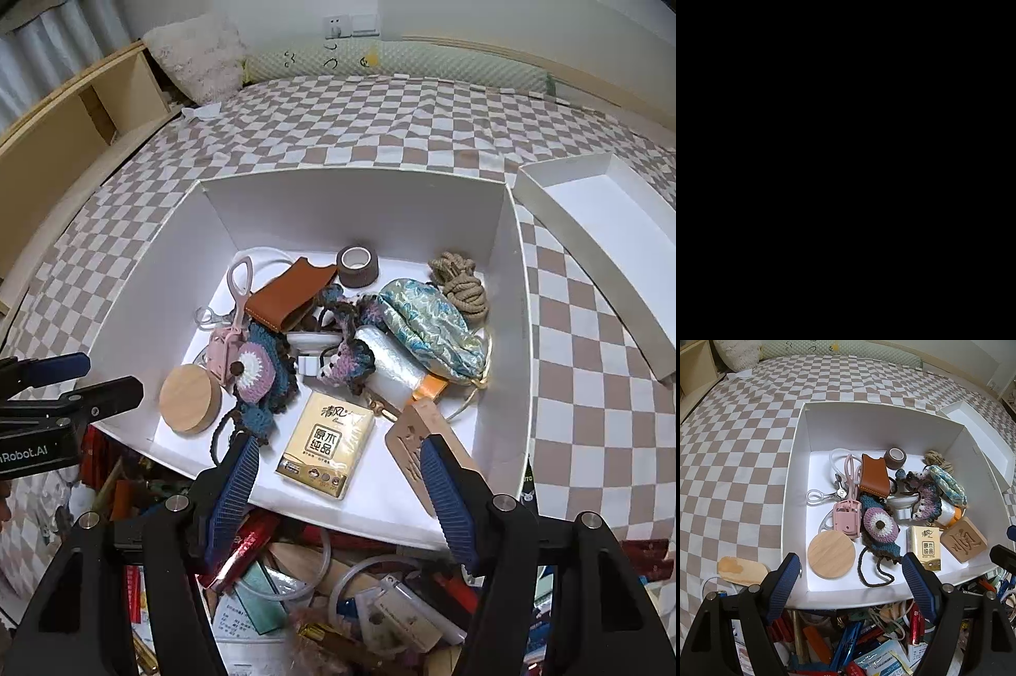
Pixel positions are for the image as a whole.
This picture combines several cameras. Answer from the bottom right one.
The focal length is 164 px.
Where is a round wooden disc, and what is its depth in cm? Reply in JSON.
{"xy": [831, 553], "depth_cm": 22.1}
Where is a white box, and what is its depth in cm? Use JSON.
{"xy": [795, 489], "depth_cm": 18.4}
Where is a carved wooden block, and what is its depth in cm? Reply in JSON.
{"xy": [963, 539], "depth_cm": 22.7}
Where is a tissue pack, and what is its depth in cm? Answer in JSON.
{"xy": [924, 548], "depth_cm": 22.7}
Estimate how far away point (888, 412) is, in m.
0.228
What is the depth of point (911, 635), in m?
0.158
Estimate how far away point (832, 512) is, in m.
0.254
